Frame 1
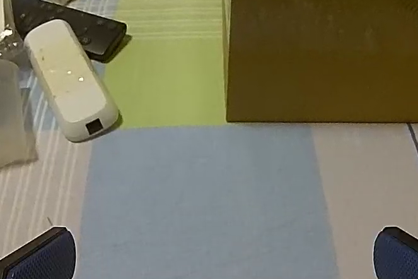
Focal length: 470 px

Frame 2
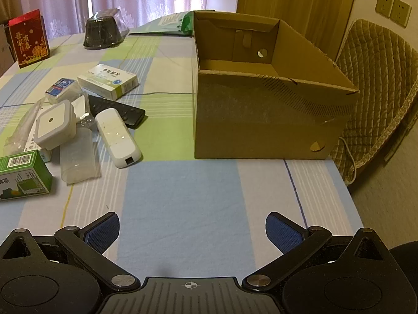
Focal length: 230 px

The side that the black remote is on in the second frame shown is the left.
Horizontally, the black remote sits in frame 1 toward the left.
